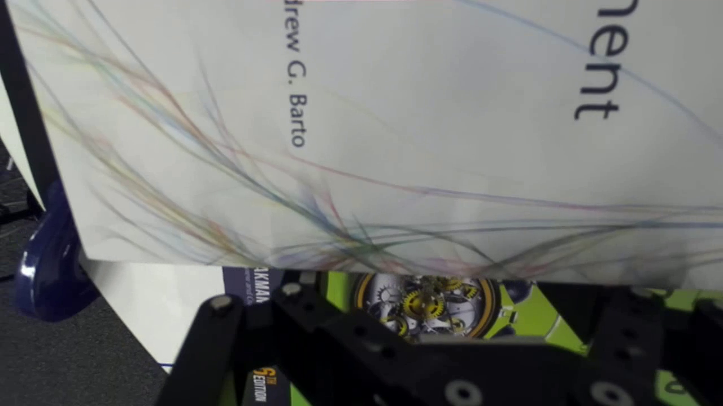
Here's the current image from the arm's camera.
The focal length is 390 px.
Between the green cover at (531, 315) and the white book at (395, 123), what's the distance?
Straight line: 0.122m.
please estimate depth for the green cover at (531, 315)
0.172m from the camera.
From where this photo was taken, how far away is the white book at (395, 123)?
Looks like 0.101m.
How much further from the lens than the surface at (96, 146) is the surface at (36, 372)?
My estimate is 1.321m.
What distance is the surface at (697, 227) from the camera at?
It's 0.104m away.
